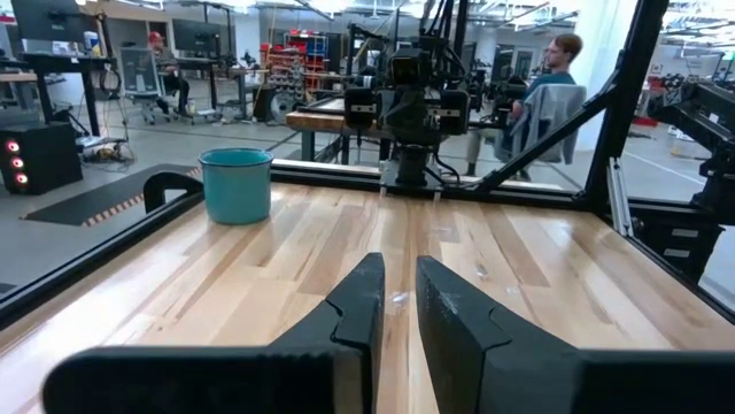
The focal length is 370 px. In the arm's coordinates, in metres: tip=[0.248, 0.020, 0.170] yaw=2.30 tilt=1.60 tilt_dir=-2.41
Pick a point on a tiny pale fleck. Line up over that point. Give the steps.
Tiny pale fleck: pixel (400, 297)
Where the gripper would land: below the image
Gap right in the image ≈ 0.034 m
Gap up in the image ≈ 0.273 m
Image right, in the arm's axes = (cos(yaw), sin(yaw)) = (cos(2.30), sin(2.30)) = (-0.666, 0.746)
Image up, in the arm's axes = (-sin(yaw), cos(yaw)) = (-0.746, -0.666)
Move = gap right × image right + gap up × image up = 0.034 × (-0.666, 0.746) + 0.273 × (-0.746, -0.666) = (-0.226, -0.156) m
New position = tip + move = (0.248, 0.020) + (-0.226, -0.156) = (0.022, -0.136) m
Distance to move = √((-0.226)² + (-0.156)²) = 0.275 m
Already lined up (within 0.02 m)? 0.275 ≥ 0.02, so no
